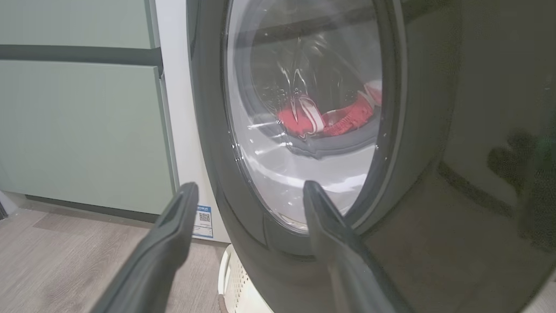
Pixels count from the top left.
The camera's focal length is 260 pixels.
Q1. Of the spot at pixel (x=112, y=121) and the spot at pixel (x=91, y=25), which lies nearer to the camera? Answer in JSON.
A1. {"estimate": "spot at pixel (x=91, y=25)"}

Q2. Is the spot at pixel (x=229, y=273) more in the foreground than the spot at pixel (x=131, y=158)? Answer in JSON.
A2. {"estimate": true}

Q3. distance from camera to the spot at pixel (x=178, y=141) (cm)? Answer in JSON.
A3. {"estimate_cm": 57.7}

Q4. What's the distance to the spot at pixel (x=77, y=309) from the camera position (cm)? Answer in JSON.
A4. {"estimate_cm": 54.5}

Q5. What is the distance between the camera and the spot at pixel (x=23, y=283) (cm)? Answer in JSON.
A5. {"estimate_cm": 58.2}

